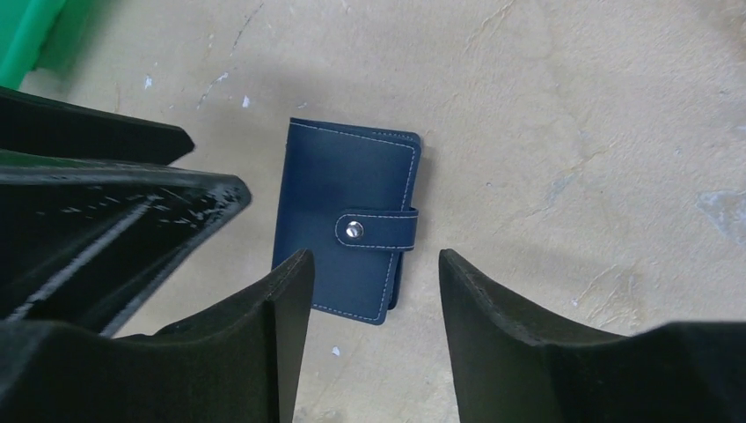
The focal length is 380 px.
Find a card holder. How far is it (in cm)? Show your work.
Position in the image: (348, 215)
Endpoints: (335, 312), (359, 127)
Apparent span = sqrt((359 - 335)^2 + (312 - 127)^2) = 187 px
Real span ≈ 10.3 cm
Distance = focal length * real span / apparent span = 380 * 10.3 / 187 = 20.9 cm
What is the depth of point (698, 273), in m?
0.194
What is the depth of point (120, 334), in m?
0.276
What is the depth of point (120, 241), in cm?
11.9
